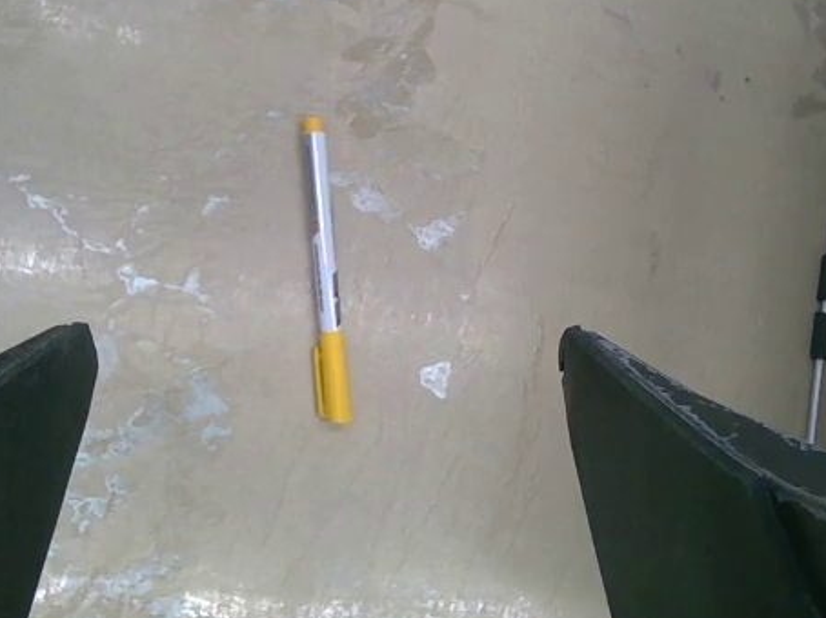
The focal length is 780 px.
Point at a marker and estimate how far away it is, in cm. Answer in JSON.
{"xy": [333, 400], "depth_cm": 35.2}
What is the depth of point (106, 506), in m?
0.330
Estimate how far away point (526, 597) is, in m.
0.373
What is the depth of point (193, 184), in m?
0.357
